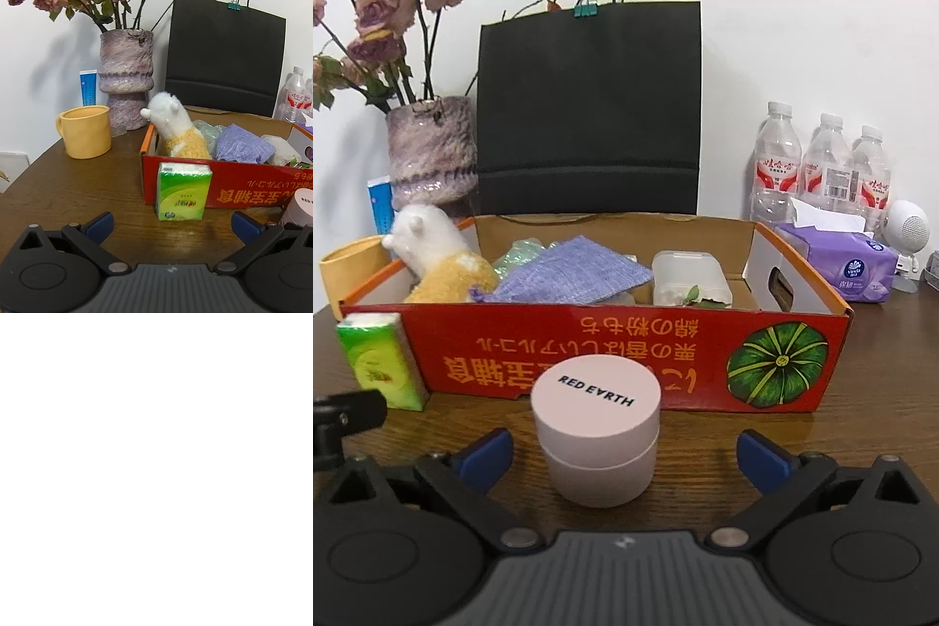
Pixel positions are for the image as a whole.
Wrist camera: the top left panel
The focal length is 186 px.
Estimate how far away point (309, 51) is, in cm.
37.4
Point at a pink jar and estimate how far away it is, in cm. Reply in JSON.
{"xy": [307, 211], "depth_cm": 15.3}
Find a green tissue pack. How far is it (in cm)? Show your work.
Pixel: (182, 192)
Edges: (156, 191), (208, 193)
Apparent size = √((208 - 156)² + (193 - 191)²) = 52 px
Real size ≈ 5.1 cm
Distance = focal length · real size / apparent size = 186 · 5.1 / 52 = 18.2 cm
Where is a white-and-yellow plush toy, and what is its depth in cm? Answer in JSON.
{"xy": [175, 129], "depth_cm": 24.9}
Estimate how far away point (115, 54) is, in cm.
32.4
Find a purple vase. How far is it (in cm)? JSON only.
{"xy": [125, 79], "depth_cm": 35.7}
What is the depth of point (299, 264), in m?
0.05
